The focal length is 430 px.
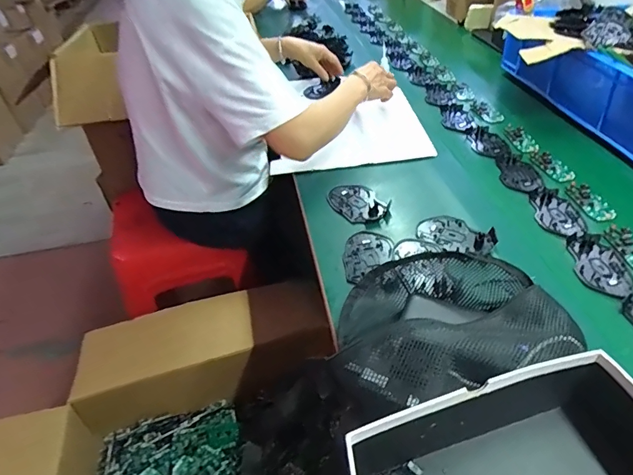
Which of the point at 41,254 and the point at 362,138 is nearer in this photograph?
the point at 362,138

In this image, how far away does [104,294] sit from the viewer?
142.6cm

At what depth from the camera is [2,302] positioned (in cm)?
164.5

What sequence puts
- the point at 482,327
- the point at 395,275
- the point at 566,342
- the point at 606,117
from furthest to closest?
1. the point at 606,117
2. the point at 395,275
3. the point at 482,327
4. the point at 566,342

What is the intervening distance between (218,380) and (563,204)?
740 millimetres

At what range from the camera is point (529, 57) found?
0.792 metres

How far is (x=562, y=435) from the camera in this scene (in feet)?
1.263

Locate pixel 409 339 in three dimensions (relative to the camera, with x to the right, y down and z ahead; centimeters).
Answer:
(9.5, 10.3, 42.2)

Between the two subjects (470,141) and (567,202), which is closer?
(567,202)

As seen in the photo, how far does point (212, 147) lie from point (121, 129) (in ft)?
1.200

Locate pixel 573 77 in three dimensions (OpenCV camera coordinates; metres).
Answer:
(0.545, -0.341, 0.836)

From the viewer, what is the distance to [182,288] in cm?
107.8

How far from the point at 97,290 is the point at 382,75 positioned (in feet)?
3.695

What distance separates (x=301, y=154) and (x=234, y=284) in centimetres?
44.7

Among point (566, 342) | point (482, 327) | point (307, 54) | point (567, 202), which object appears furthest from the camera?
point (307, 54)

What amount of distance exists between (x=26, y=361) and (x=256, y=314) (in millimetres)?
720

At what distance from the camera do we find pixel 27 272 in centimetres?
168.3

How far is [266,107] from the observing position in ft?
2.270

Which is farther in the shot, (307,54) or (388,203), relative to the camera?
(307,54)

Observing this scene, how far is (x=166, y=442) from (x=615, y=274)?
2.770 ft

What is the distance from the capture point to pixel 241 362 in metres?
0.914

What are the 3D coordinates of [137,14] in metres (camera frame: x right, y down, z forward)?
(-0.288, -0.369, 0.758)

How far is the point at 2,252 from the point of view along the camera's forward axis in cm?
181.2
